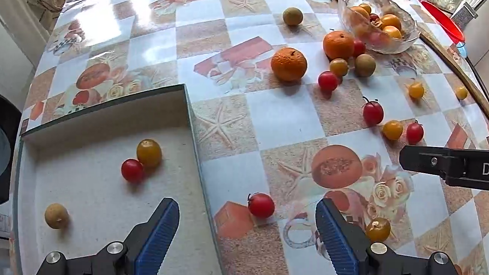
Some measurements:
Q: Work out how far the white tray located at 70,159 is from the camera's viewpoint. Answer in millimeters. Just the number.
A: 193
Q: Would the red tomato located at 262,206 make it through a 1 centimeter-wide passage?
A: no
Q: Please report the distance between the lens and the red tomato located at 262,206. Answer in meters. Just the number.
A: 0.172
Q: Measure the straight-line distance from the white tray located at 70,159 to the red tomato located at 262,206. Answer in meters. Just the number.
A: 0.202
